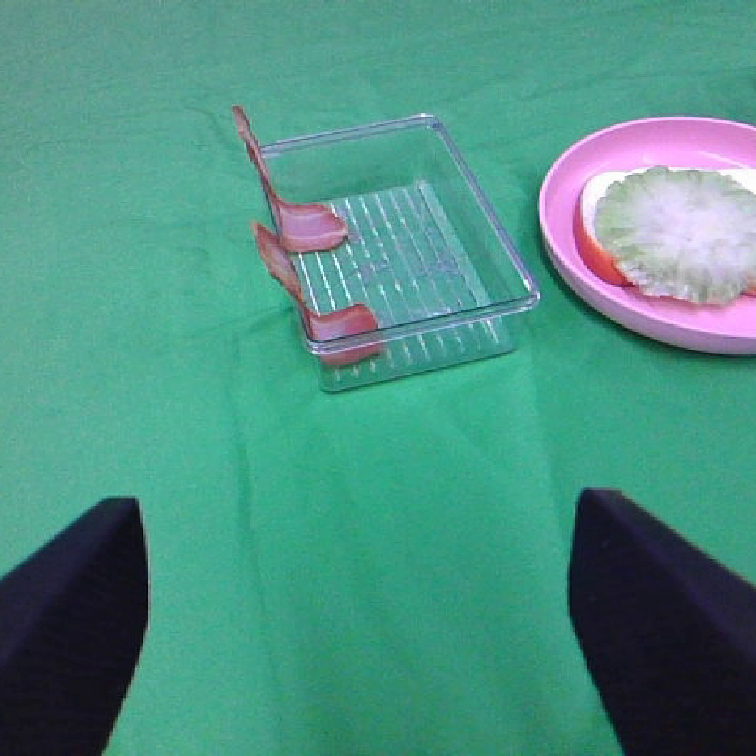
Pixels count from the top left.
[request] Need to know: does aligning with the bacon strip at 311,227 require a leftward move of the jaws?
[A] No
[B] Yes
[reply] B
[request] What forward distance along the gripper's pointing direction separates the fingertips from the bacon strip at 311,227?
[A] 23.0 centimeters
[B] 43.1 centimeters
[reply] B
